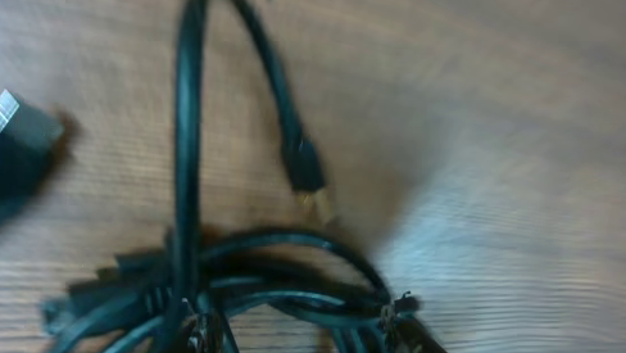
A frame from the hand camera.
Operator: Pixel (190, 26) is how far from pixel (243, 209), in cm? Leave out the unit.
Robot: 6.5
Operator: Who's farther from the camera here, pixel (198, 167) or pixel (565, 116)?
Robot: pixel (565, 116)
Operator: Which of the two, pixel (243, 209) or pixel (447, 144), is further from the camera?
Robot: pixel (447, 144)
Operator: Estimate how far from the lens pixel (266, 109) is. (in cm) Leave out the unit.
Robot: 15.1
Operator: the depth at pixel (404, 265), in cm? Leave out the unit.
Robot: 17.9
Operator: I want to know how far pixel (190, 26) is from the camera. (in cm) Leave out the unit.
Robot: 14.0
